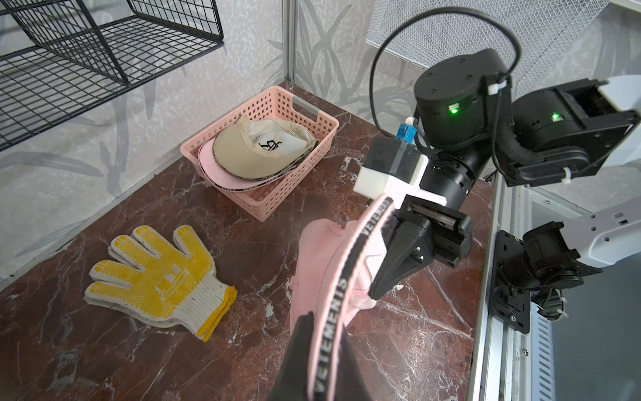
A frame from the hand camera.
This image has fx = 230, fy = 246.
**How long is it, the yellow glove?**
My estimate is 23.3 cm.

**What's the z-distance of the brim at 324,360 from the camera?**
That's 6.0 cm.

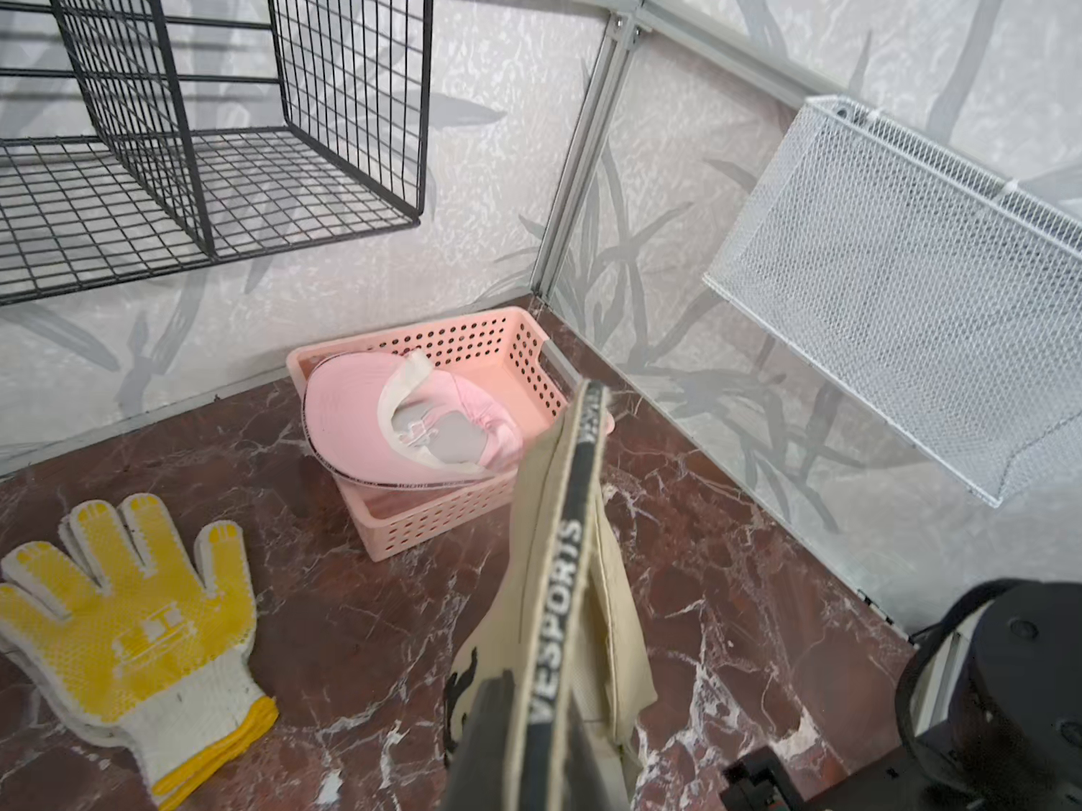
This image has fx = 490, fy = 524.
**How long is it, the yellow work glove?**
My estimate is 23.0 cm.

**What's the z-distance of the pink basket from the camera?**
That's 64.5 cm.

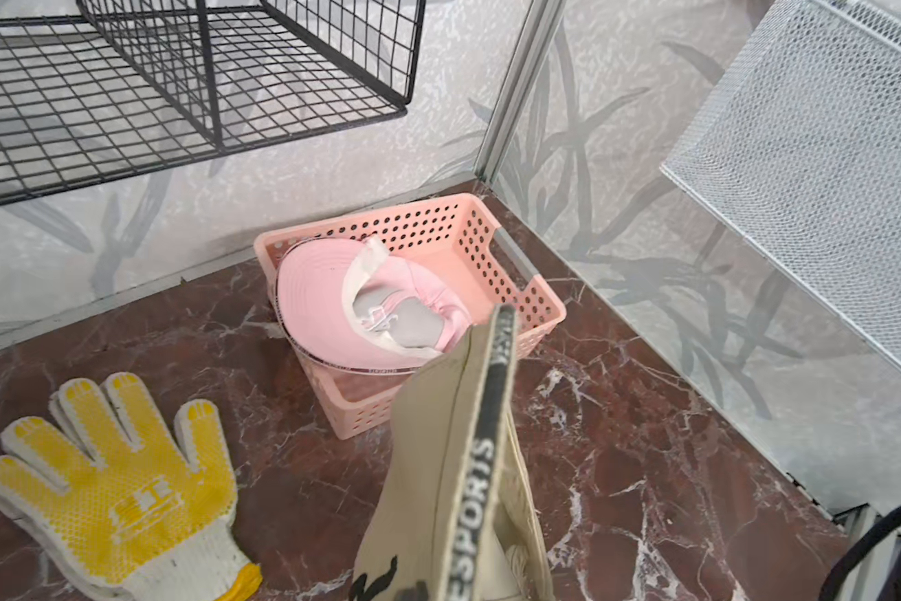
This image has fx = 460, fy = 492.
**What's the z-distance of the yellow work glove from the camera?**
That's 37.4 cm.

